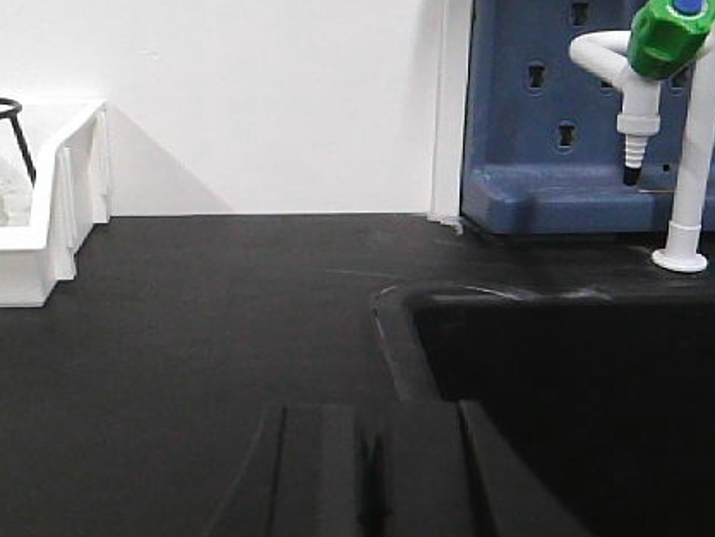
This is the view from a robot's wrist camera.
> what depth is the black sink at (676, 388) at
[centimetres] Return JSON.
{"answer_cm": 69.4}
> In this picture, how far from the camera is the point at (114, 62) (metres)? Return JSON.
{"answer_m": 0.772}
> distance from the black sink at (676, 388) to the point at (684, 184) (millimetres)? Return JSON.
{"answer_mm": 167}
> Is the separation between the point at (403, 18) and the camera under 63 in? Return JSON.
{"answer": true}
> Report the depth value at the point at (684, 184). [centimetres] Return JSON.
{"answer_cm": 69.9}
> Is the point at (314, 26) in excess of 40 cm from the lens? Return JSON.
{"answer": true}
